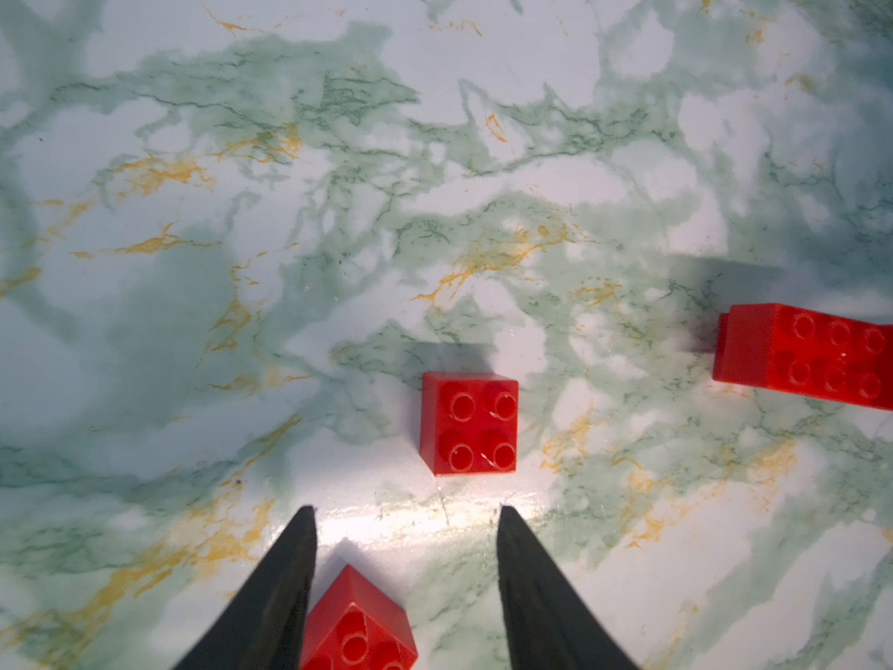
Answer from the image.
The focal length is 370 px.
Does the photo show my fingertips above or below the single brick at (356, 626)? above
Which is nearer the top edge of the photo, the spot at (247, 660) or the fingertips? the fingertips
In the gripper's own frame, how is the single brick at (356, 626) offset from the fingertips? left 1.4 centimeters, down 5.5 centimeters and forward 0.5 centimeters
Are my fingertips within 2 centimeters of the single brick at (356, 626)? no
